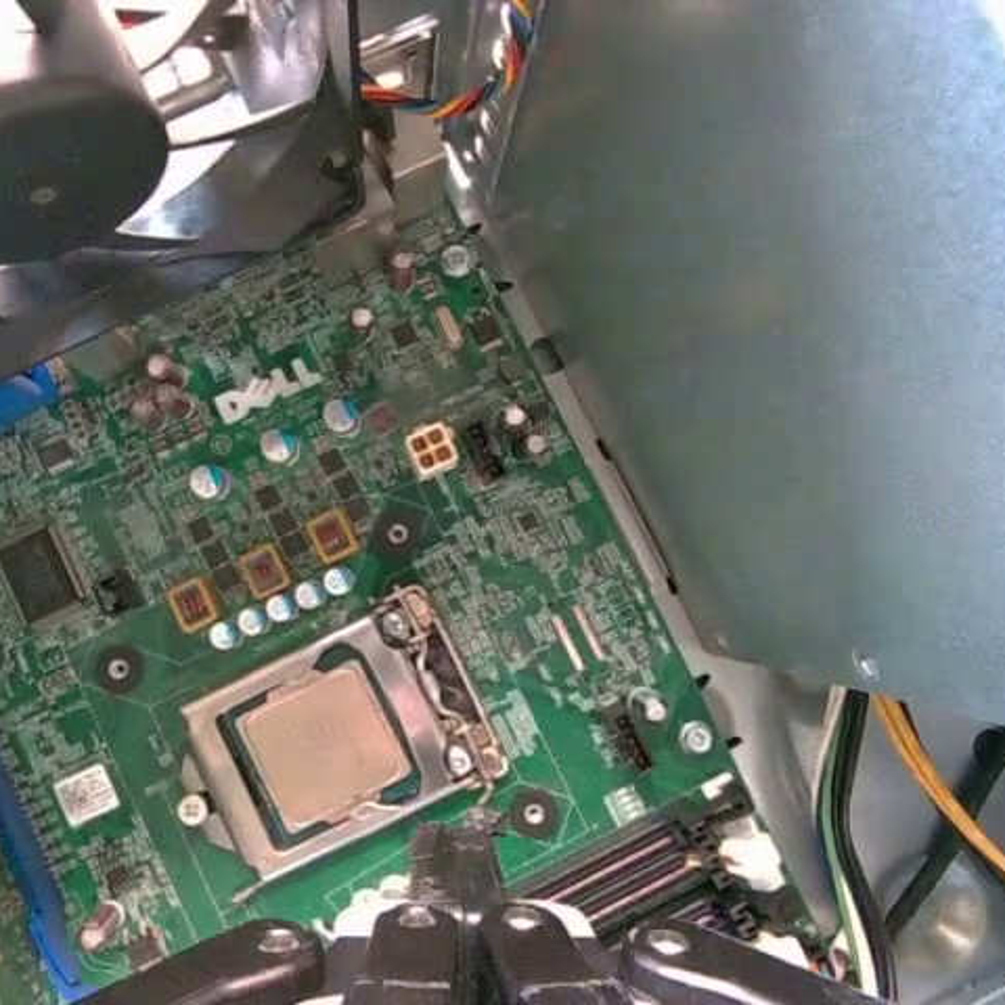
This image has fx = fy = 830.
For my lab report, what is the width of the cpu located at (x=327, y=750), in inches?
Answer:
1.3 inches.
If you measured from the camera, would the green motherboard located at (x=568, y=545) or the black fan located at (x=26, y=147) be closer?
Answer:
The black fan.
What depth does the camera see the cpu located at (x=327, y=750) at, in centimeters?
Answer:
19.5 centimeters.
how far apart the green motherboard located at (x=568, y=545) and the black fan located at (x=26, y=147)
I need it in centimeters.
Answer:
14.8 centimeters.
